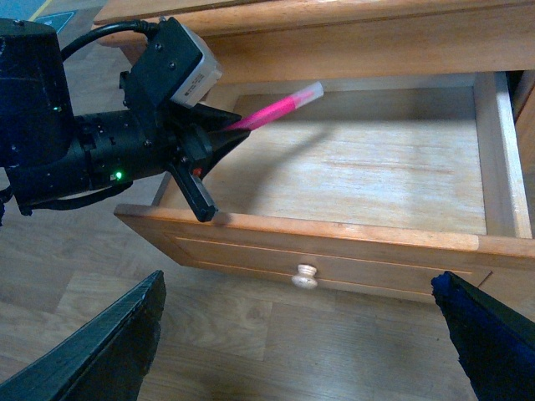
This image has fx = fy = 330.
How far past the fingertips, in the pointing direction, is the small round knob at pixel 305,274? To be level with the small round knob at pixel 305,274, the gripper must still advance 6.4 in.
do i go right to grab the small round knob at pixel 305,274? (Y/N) Y
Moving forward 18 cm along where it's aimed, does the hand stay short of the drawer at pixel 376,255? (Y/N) N
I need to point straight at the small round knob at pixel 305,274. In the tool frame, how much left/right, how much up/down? The alignment correction needed for the small round knob at pixel 305,274 in the gripper's own frame is 1.1 in to the right and 5.7 in down.
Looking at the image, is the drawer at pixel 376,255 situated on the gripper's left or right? Aligning the TCP with the drawer at pixel 376,255 requires a shift to the right.
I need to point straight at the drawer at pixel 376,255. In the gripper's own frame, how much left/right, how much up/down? The sideways and vertical offset from the gripper's axis to the drawer at pixel 376,255 is 3.1 in to the right and 3.8 in down.
